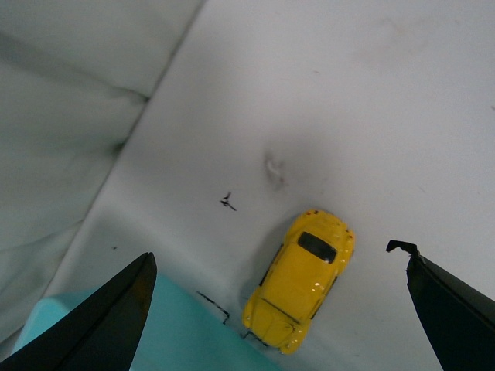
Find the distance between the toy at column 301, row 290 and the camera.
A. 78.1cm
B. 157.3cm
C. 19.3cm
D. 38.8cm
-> C
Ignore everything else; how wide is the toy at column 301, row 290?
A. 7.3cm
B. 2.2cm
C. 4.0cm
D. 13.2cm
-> C
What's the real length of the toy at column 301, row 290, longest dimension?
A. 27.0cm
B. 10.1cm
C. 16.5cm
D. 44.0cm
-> B
